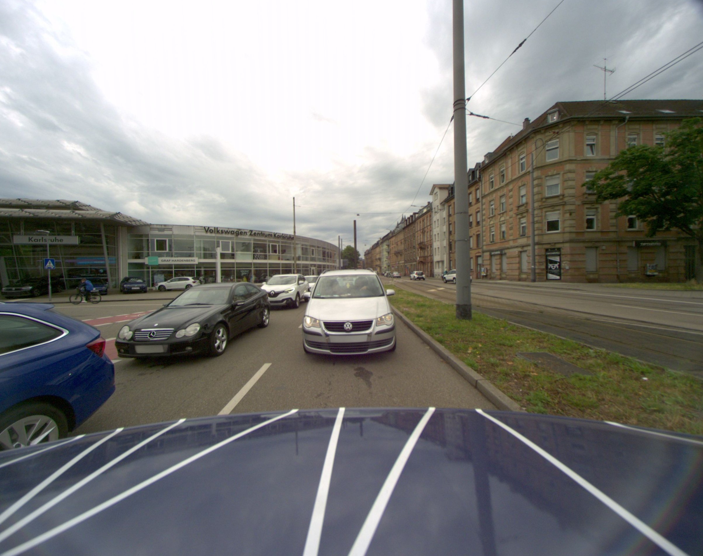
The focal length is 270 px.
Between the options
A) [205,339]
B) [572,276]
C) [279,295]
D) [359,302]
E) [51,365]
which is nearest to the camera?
[51,365]

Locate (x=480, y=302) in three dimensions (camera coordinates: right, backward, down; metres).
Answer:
(6.40, -13.61, 1.22)

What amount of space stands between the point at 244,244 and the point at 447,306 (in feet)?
103

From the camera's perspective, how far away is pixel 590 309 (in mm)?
11067

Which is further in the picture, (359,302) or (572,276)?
(572,276)

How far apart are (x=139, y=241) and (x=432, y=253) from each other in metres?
50.7

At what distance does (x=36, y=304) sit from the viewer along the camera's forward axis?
1773cm

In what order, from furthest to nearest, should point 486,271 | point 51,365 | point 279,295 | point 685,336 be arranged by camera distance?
point 486,271, point 279,295, point 685,336, point 51,365

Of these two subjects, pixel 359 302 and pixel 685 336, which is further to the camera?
pixel 685 336

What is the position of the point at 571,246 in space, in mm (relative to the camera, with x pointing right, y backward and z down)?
(20700, -25895, -2942)

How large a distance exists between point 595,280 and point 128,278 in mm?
44542

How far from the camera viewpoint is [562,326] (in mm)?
7769

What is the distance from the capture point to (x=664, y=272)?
87.5 feet

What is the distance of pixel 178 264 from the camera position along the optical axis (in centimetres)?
2896

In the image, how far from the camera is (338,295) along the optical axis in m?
6.57

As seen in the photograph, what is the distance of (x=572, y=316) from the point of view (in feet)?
31.0

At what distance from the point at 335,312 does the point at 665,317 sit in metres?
11.5

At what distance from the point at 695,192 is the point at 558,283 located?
34.9ft

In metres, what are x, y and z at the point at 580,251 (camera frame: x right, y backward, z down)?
(21.49, -25.87, -2.47)

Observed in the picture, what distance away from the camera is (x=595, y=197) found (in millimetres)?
25896

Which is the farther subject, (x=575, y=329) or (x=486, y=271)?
(x=486, y=271)

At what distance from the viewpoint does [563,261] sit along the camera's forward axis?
26216mm

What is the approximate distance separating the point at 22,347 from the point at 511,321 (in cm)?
1036
